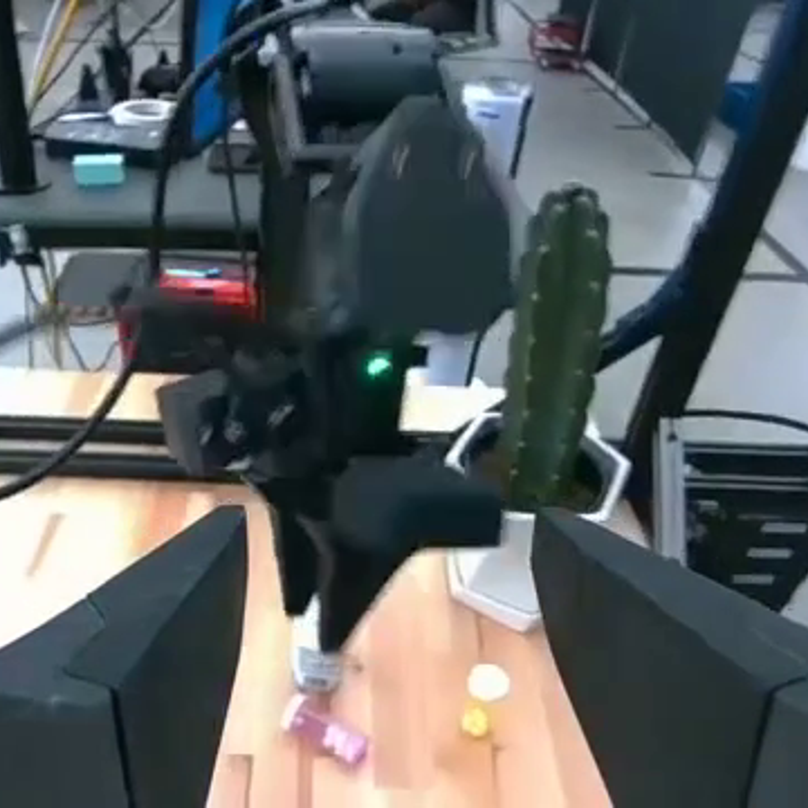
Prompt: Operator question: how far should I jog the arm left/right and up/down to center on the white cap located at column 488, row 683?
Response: Relative to where the gripper currently aims, the white cap located at column 488, row 683 lies 0.101 m right and 0.296 m down.

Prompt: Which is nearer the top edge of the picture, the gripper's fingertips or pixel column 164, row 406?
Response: Pixel column 164, row 406 is nearer the top of the picture than the gripper's fingertips.

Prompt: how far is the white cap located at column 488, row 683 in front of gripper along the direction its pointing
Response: The along-axis distance from the fingertips to the white cap located at column 488, row 683 works out to 0.314 m.

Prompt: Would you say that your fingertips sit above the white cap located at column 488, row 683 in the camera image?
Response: Yes.

